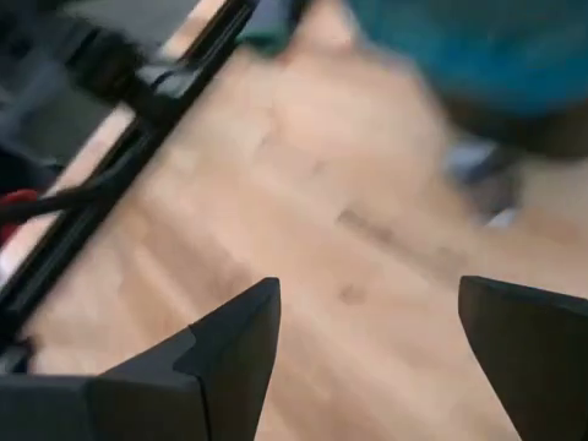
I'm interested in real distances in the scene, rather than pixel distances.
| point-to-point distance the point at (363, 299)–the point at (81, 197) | 42 cm |
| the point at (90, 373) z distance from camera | 48 cm |
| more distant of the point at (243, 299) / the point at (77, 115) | the point at (77, 115) |
